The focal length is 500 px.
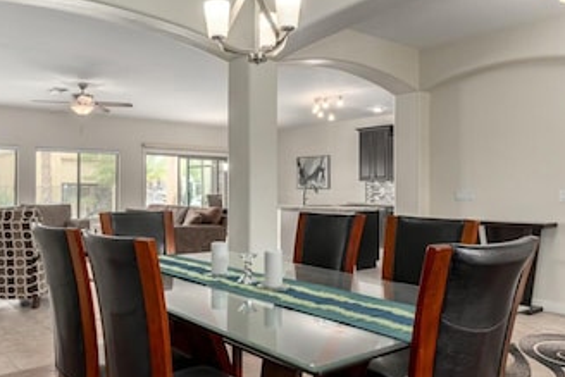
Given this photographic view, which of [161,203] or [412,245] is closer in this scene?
[412,245]

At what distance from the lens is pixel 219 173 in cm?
1182

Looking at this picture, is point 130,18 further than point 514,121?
No

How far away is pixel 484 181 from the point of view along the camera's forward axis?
17.3 ft

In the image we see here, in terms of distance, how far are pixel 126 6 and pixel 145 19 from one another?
0.19m

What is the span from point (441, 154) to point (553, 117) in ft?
3.61

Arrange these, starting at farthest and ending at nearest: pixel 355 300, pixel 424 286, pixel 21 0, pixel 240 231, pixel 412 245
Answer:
1. pixel 240 231
2. pixel 21 0
3. pixel 412 245
4. pixel 355 300
5. pixel 424 286

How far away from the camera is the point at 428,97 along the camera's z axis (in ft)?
18.7

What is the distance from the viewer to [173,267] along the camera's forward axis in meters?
2.63

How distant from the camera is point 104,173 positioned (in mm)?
9820

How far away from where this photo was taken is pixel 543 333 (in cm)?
417

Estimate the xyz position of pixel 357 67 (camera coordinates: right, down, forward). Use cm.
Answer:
(72, -119, 504)

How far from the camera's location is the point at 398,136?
19.0ft

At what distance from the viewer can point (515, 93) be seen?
201 inches

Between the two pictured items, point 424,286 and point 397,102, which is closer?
point 424,286

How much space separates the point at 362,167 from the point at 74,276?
867 centimetres

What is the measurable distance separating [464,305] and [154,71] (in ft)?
18.5

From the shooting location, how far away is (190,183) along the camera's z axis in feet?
37.0

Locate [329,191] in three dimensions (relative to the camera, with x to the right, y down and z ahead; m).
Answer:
(0.96, 0.07, 10.85)

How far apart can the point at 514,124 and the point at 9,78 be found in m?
6.05

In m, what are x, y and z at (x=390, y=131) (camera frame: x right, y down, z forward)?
(1.96, -1.07, 9.60)

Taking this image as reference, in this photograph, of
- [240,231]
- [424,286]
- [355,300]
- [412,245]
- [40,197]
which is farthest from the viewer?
[40,197]

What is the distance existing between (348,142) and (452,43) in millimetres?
5323
